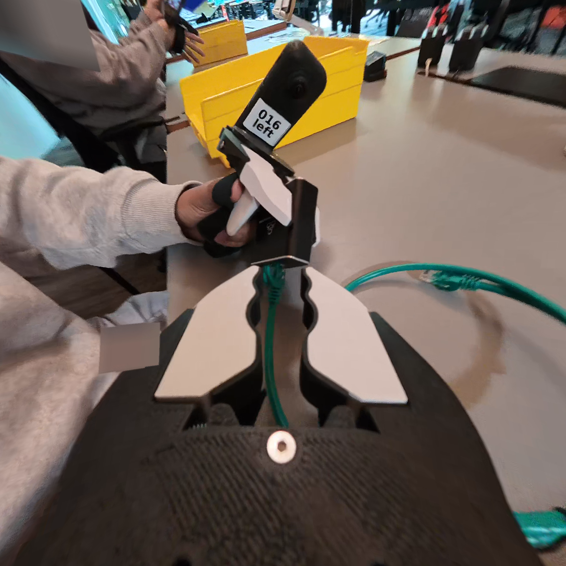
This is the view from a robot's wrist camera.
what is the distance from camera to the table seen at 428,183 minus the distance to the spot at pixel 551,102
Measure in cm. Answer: Just about -6.3 centimeters.
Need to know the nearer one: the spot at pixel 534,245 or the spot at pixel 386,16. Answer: The spot at pixel 534,245, I think.
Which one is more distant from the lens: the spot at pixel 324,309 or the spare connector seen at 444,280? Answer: the spare connector seen at 444,280
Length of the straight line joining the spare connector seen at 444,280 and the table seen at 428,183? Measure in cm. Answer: Looks like 16.3 centimeters.
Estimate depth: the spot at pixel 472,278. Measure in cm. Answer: Roughly 18.1 centimeters.
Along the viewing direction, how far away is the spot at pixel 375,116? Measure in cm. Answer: Roughly 43.4 centimeters.
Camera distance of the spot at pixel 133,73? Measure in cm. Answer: It's about 77.1 centimeters away.
